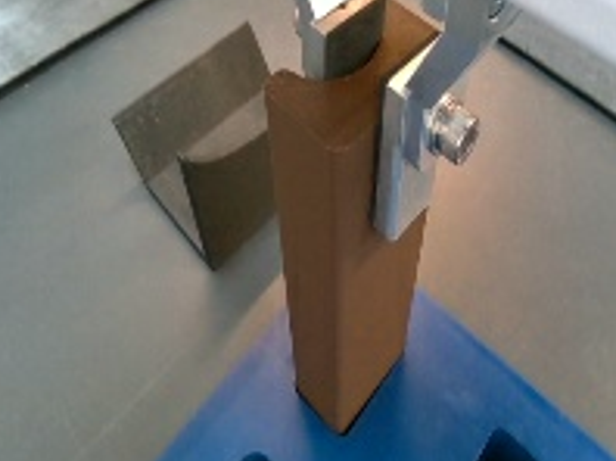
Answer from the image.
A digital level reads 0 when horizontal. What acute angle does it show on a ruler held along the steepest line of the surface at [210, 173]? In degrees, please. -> Approx. 89°
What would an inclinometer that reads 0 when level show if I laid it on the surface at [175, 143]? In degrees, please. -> Approx. 55°
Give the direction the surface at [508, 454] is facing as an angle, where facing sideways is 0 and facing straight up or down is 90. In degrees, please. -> Approx. 6°
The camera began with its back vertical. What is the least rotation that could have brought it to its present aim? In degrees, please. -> Approx. 49°
